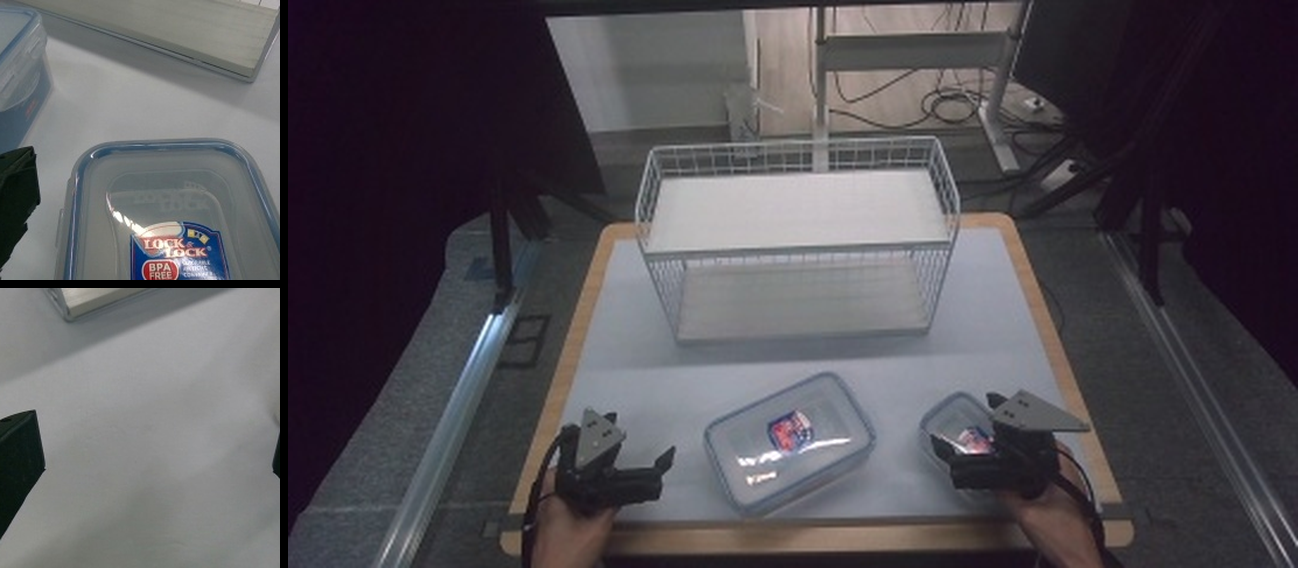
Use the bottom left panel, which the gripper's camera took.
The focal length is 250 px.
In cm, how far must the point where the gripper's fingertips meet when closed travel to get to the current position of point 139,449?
5.0

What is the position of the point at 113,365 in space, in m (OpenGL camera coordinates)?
(-0.021, 0.049, -0.201)

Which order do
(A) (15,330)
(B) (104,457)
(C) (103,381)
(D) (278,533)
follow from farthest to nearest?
(A) (15,330) > (C) (103,381) > (B) (104,457) > (D) (278,533)

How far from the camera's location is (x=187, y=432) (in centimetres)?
16.3

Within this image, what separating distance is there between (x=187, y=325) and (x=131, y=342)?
0.173 feet

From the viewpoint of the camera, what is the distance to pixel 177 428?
0.165 meters

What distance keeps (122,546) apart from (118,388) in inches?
4.22

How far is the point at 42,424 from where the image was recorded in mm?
174

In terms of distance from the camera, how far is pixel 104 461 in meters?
0.156

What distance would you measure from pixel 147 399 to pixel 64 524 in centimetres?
9.6

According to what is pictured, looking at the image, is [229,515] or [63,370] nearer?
[229,515]

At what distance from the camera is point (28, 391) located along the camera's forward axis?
19.3 centimetres

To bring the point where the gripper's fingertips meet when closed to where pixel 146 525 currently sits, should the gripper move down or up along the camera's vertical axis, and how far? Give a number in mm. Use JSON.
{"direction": "down", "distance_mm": 49}

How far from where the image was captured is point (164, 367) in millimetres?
195

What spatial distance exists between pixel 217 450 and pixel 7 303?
0.840 feet

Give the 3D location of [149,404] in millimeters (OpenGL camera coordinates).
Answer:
(7, 17, -178)

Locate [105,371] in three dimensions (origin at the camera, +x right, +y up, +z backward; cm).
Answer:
(-2.7, 4.4, -19.8)

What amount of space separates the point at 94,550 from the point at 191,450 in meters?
0.078

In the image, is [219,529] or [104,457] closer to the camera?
[219,529]

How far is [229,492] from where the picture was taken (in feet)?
0.458

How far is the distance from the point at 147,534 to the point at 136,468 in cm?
3.8

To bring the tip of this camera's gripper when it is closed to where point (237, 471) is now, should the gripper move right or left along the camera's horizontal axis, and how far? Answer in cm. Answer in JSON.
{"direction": "right", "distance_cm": 4.6}

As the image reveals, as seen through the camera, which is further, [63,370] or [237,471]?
[63,370]

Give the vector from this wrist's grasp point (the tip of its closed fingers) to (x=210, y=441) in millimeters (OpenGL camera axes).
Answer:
(34, -6, -46)

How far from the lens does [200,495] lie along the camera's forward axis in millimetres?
140

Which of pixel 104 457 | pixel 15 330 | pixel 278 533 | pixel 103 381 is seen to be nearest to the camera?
pixel 278 533

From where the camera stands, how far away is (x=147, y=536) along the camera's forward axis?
0.130 m
